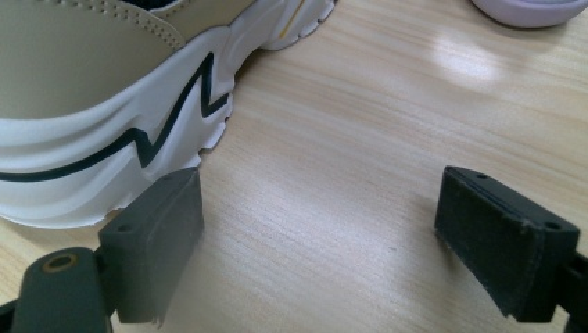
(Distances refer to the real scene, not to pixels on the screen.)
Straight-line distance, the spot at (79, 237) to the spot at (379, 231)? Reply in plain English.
The real-world distance between the spot at (79, 237) and the spot at (379, 231) is approximately 10.4 centimetres.

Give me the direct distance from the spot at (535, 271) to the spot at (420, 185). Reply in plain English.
The distance from the spot at (535, 271) to the spot at (420, 185) is 5.4 centimetres.

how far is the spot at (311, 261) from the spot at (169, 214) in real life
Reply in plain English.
The spot at (169, 214) and the spot at (311, 261) sit about 5.1 centimetres from each other.

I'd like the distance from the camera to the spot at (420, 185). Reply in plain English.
The spot at (420, 185) is at a depth of 11.1 centimetres.

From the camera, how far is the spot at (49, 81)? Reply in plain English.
The spot at (49, 81) has a depth from the camera of 6.5 centimetres.

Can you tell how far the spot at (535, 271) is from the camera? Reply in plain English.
From where the picture was taken, the spot at (535, 271) is about 5.9 centimetres away.

